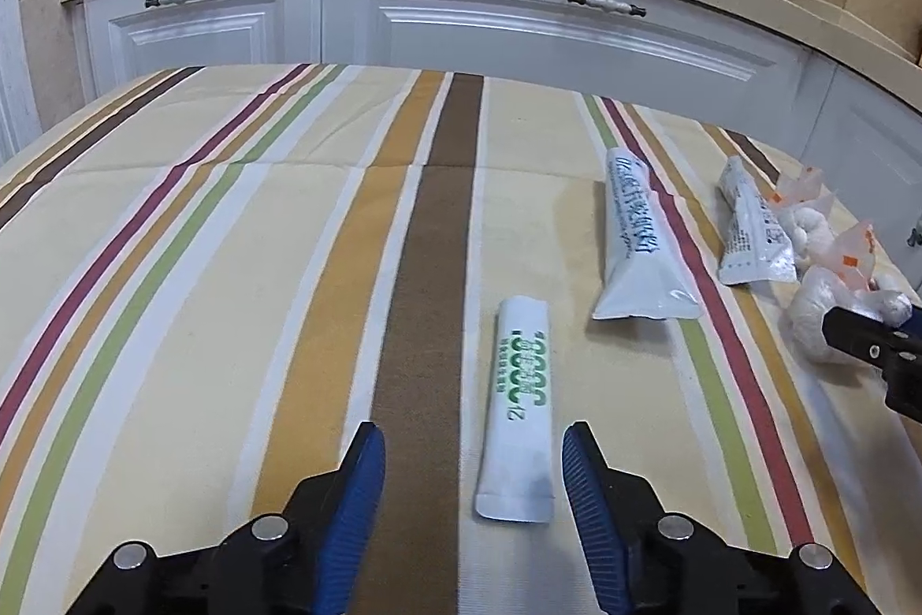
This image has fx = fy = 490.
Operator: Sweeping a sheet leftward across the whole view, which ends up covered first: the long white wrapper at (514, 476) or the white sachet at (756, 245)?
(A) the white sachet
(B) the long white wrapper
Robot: A
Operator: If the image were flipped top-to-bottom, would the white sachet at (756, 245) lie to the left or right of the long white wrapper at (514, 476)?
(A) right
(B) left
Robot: A
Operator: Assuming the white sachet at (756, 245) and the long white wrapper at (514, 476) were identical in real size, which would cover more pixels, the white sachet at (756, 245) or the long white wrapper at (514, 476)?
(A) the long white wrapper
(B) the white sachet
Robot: A
